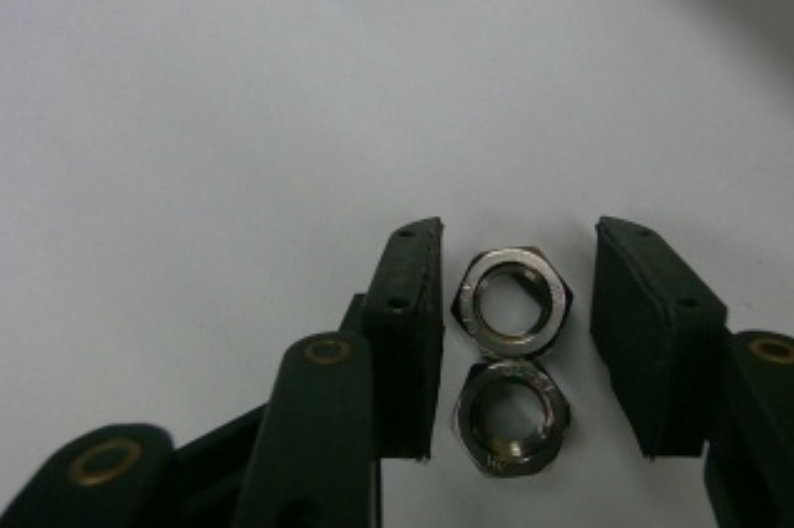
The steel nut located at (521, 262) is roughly 1.8 cm across.
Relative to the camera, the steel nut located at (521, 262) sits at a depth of 9.7 cm.
